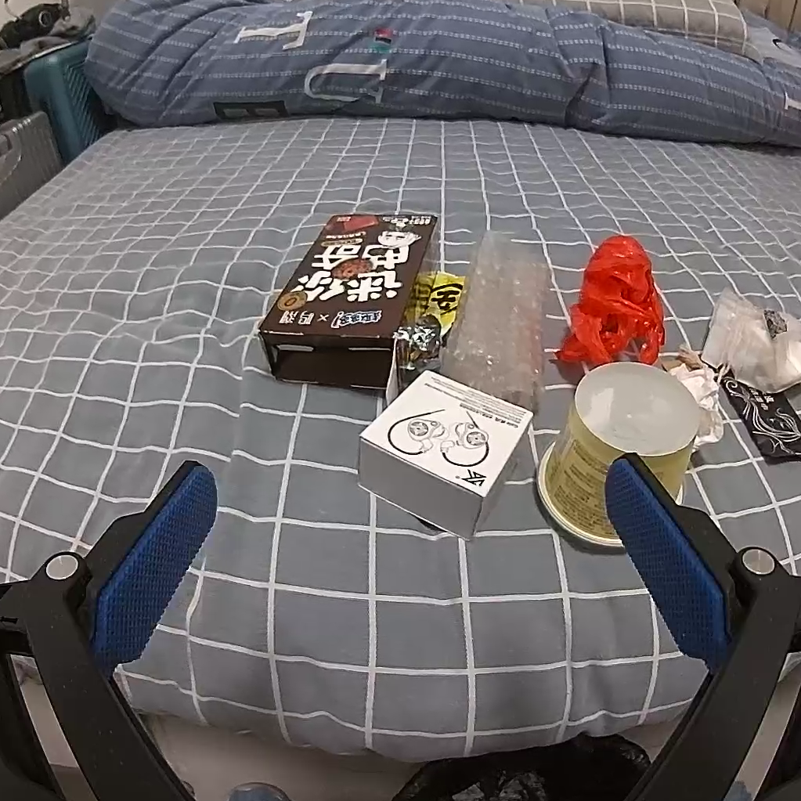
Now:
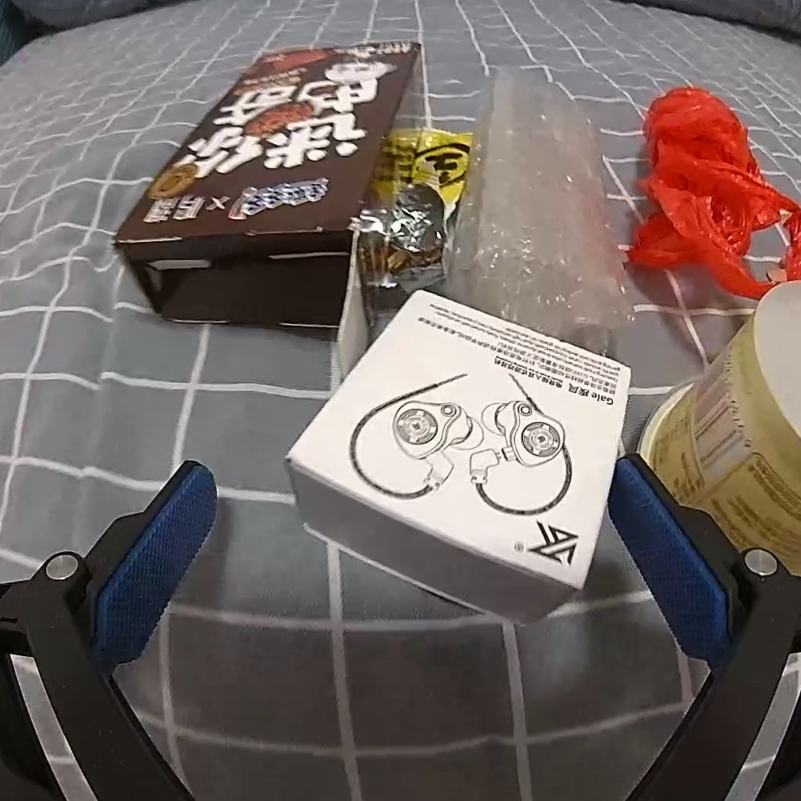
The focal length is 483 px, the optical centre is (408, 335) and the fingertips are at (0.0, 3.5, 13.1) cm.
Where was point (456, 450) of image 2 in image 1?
[435, 439]
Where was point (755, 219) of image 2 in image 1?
[629, 330]
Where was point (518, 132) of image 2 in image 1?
[488, 282]
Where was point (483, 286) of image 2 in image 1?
[459, 370]
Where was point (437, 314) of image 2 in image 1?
[434, 382]
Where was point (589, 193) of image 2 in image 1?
[529, 318]
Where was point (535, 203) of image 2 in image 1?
[492, 326]
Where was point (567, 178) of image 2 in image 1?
[514, 311]
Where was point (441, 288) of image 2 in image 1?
[438, 370]
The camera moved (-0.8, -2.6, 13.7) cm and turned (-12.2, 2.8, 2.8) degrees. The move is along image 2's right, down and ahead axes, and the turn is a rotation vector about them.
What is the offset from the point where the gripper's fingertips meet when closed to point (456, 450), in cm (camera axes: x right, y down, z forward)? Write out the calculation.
In image 1: (435, 439)
Lens distortion: small
Without the rotation = (435, 439) rotated by (12.2, -2.8, -2.8) degrees = (413, 334)
Disparity in y = 334 - 450 = -116 px
Pixels from centre = 334 - 335 = -1 px
Depth = (focal length * move down - pixels from centre * move ahead) / disparity = (483 * (-2.6) - (-1) * 13.7) / (-116) = (-1255.8 - (-13.7)) / (-116) = -1242.1 / (-116) = 10.7 cm
Right of the camera = (x - centre x) * depth / focal length = (456 - 408) * 10.7 / 483 = 1.1 cm
Down from the camera = (y - centre y) * depth / focal length = (450 - 335) * 10.7 / 483 = 2.5 cm
Offset = (right, down, depth) - fingertips = (1.1, 2.5, 10.7) - (0.0, 3.5, 13.1) = (1.1, -1.0, -2.4) cm
Between the fingers? maybe
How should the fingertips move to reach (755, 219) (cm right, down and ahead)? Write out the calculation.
In image 1: (629, 330)
Lens distortion: too large to triangulate
Depth by eye: about 14.7 cm
Right of the camera: about 13.4 cm
Down from the camera: about -4.5 cm
Offset = (right, down, depth) - fingertips = (13.4, -4.5, 14.7) - (0.0, 3.5, 13.1) = (13.4, -8.0, 1.6) cm
Between the fingers? no
